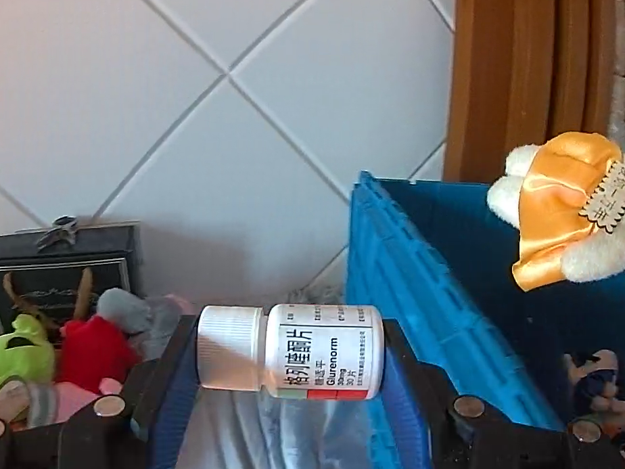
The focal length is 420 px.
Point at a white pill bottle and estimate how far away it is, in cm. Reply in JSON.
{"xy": [295, 350], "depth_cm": 10.8}
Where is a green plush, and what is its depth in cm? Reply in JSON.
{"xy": [21, 353], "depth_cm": 38.5}
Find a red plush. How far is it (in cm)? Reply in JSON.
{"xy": [96, 353], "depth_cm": 44.1}
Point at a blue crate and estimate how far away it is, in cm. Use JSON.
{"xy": [408, 255], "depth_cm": 33.7}
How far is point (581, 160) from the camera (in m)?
0.12
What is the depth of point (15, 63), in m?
0.53
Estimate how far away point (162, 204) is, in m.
0.68
